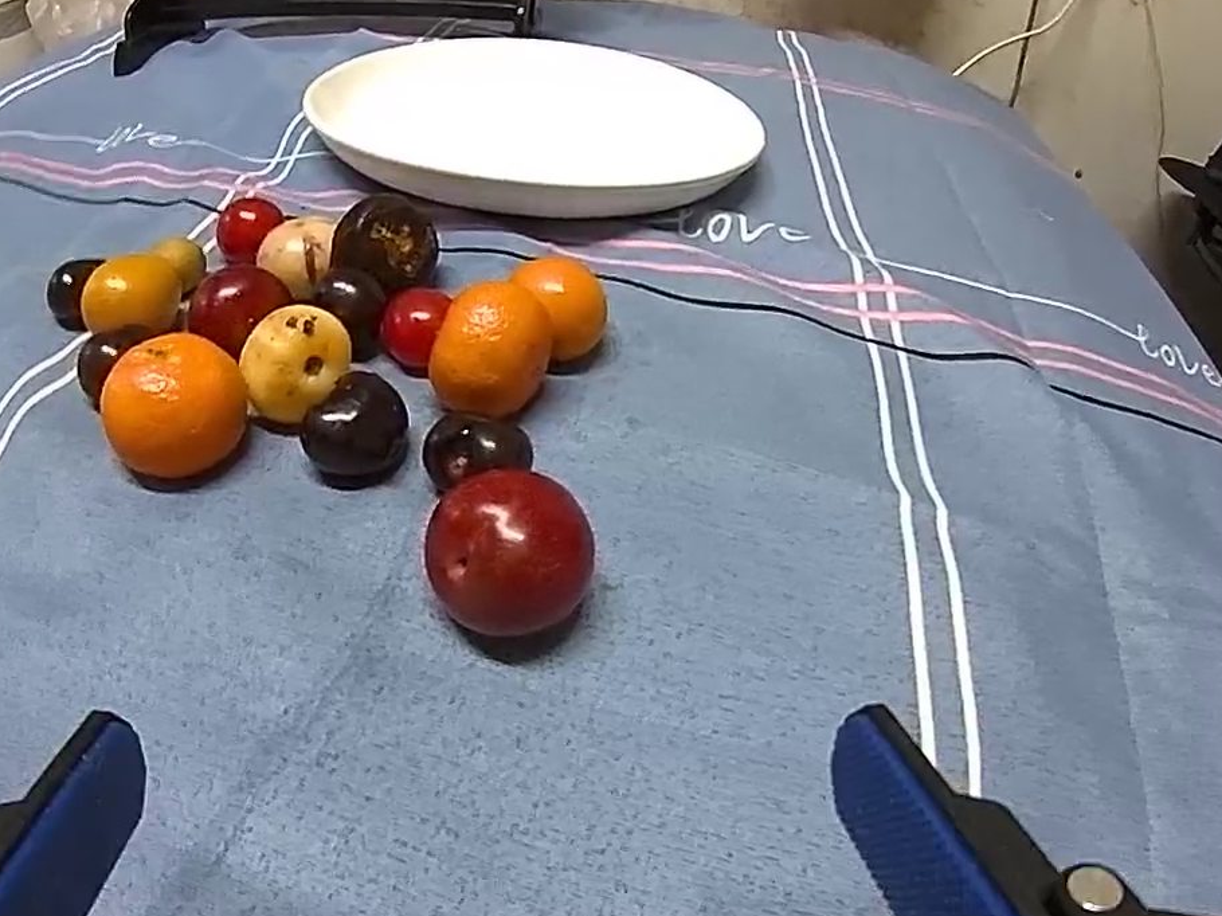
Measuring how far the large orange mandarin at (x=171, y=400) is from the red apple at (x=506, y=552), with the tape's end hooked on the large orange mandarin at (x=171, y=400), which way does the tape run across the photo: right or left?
right

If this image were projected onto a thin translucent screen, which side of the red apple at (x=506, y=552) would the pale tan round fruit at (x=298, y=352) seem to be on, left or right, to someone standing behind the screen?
right

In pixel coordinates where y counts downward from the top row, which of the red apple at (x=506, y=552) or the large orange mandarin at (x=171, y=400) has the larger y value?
the red apple

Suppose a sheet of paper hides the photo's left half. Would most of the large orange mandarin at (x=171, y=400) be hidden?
yes

